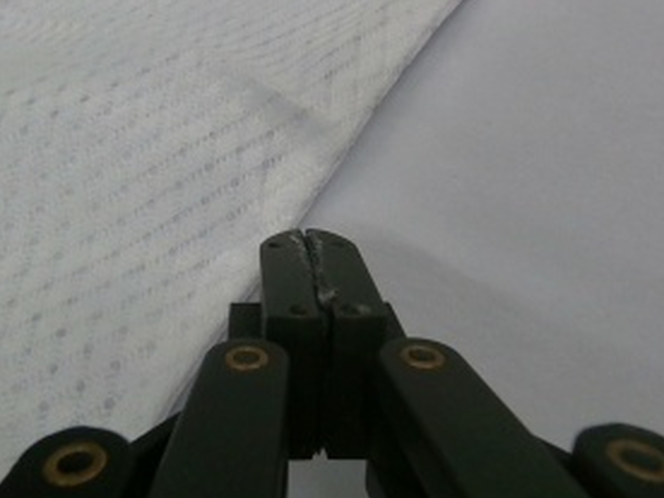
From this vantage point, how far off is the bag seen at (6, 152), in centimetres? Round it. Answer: About 13 cm
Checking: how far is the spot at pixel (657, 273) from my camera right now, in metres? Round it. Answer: About 0.11 m
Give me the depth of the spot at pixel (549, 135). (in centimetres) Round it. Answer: About 12 cm
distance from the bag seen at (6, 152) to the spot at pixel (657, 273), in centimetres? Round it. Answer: About 16 cm
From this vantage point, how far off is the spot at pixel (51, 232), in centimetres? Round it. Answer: About 12 cm
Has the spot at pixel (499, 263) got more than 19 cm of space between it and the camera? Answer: No
